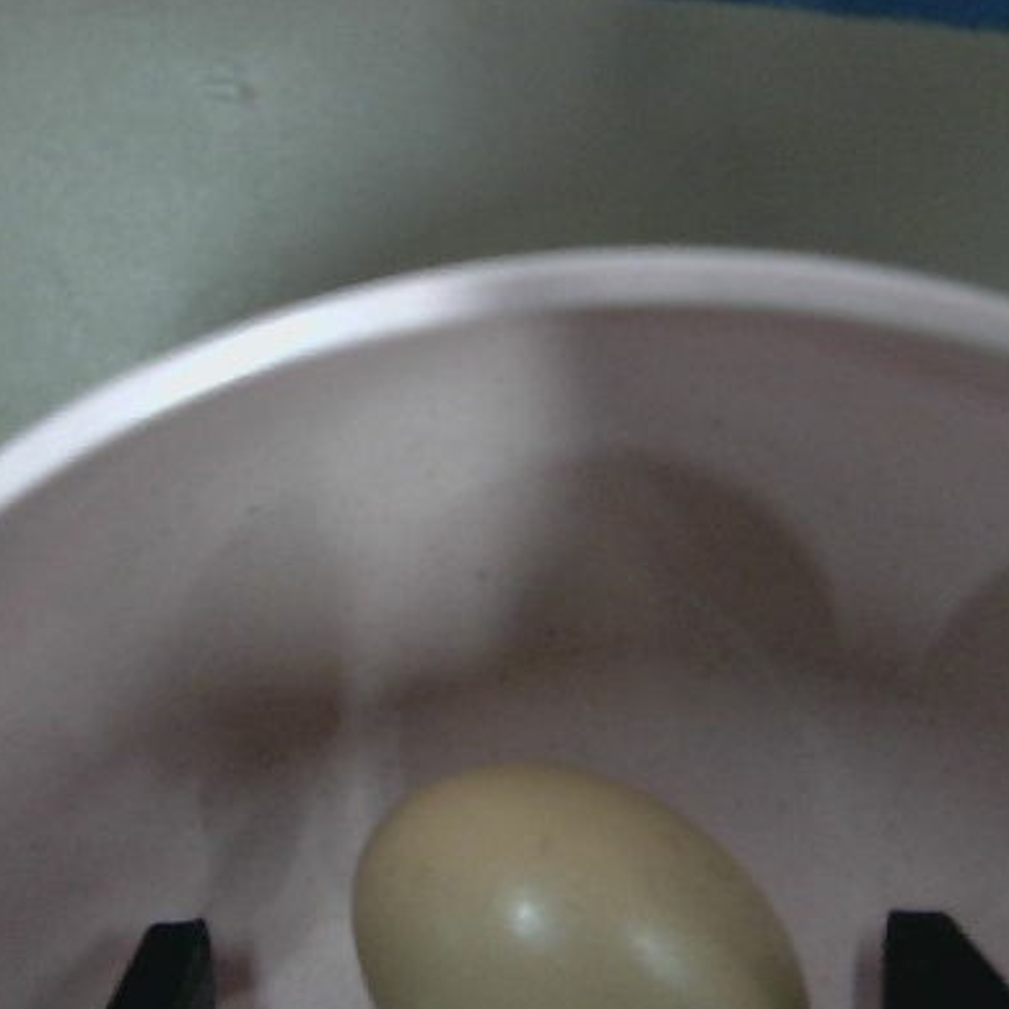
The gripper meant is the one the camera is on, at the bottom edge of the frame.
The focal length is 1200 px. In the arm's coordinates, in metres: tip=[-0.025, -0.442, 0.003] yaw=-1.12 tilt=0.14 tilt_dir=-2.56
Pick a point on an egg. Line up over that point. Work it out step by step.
Egg: at (582, 971)
Where the gripper would land: (541, 959)
Gap right in the picture ≈ 0.002 m
Gap up in the picture ≈ 0.017 m
Picture right, in the arm's axes = (cos(yaw), sin(yaw)) = (cos(-1.12), sin(-1.12)) = (0.436, -0.900)
Picture up, in the arm's axes = (-sin(yaw), cos(yaw)) = (0.900, 0.436)
Move = gap right × picture right + gap up × picture up = 0.002 × (0.436, -0.900) + 0.017 × (0.900, 0.436) = (0.016, 0.006) m
Target = tip + move = (-0.025, -0.442) + (0.016, 0.006) = (-0.009, -0.436) m
Length of the move = √(0.016² + 0.006²) = 0.017 m
Lined up before moving (within 0.02 m)? 0.017 < 0.02, so yes
